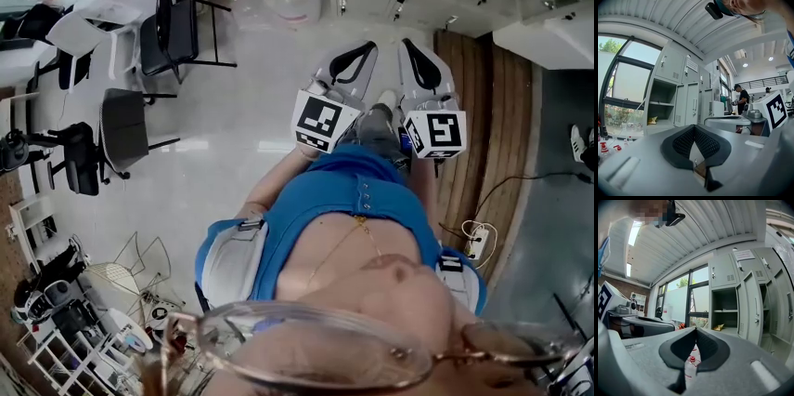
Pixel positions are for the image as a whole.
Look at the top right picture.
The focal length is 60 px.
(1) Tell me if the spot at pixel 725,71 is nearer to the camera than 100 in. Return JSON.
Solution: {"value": false}
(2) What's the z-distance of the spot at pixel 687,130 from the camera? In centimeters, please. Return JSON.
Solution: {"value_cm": 8.2}
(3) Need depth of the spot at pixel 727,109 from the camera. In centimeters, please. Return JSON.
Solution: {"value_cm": 238.7}
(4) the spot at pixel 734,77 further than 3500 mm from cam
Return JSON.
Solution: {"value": true}
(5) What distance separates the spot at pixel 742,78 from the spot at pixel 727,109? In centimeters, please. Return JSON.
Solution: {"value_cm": 486.0}
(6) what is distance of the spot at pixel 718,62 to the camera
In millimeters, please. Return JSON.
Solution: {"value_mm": 3610}
